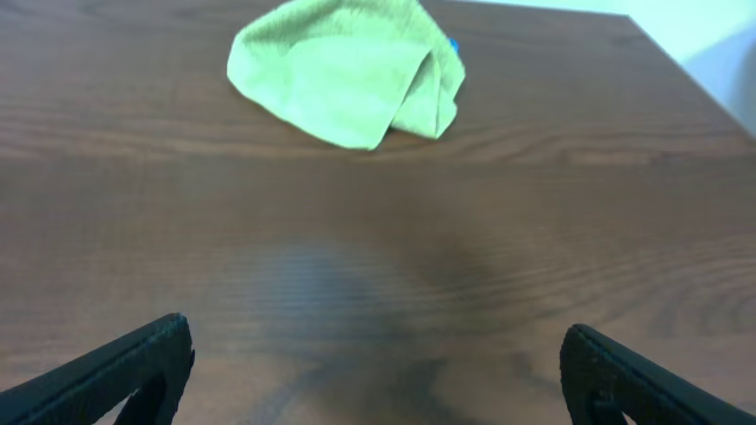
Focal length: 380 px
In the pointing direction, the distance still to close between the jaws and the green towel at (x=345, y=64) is 32.2 centimetres.
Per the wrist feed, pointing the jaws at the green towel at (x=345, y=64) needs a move up.
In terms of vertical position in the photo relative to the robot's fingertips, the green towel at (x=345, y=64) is further up.
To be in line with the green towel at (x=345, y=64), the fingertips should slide 3.0 centimetres to the left.
